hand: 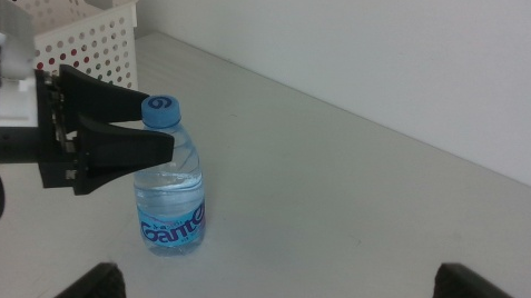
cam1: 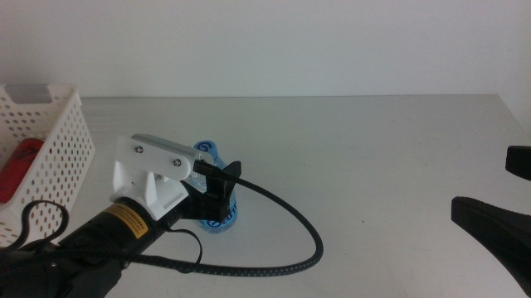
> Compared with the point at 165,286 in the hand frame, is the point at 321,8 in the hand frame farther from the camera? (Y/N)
Y
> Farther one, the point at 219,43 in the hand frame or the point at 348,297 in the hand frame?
The point at 219,43 in the hand frame
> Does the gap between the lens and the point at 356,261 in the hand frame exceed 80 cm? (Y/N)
N
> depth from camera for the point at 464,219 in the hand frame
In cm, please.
57.1 cm
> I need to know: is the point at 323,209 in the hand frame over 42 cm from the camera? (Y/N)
Y
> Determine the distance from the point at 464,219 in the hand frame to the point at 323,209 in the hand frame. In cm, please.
15.7 cm
